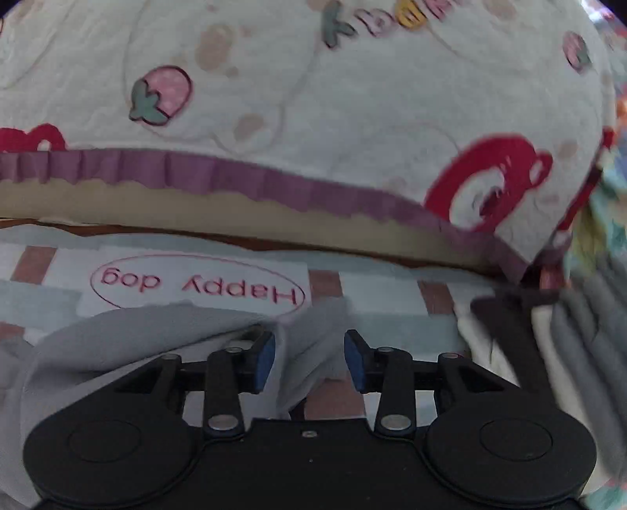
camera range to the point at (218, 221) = 36.3 cm.
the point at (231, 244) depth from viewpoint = 37.3 cm.
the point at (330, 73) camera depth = 23.6 cm.
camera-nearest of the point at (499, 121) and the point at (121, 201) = The point at (499, 121).
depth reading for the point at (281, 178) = 32.2 cm.
